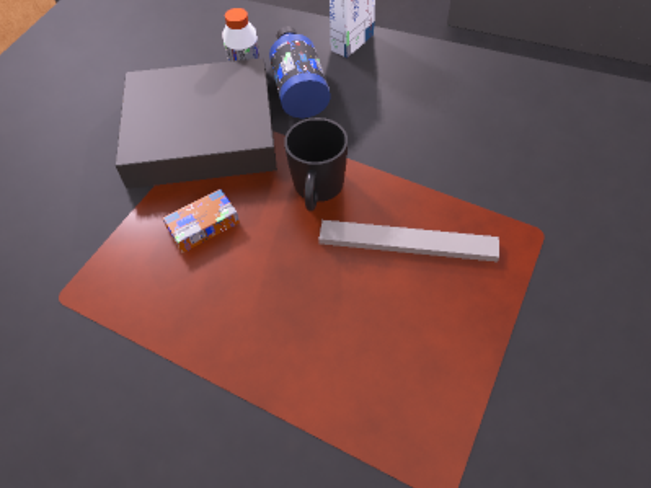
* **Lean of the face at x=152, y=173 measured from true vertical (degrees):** 0°
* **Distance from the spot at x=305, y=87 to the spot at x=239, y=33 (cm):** 12 centimetres
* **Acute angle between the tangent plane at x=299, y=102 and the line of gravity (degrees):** 0°
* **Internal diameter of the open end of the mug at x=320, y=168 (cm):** 7 centimetres
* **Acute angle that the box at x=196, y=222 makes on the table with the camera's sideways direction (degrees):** 34°
